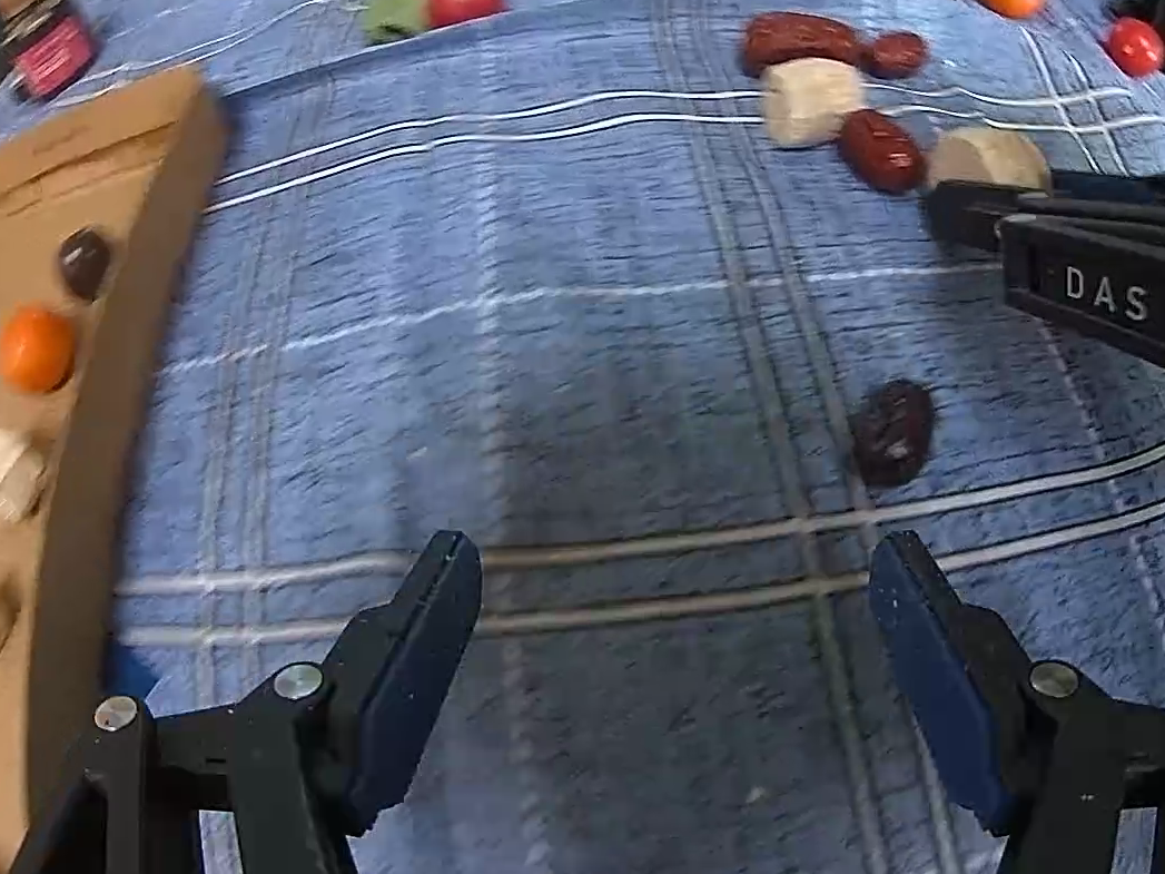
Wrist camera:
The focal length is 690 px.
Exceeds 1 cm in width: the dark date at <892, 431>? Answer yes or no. yes
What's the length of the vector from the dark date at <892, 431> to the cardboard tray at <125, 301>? 21.6 cm
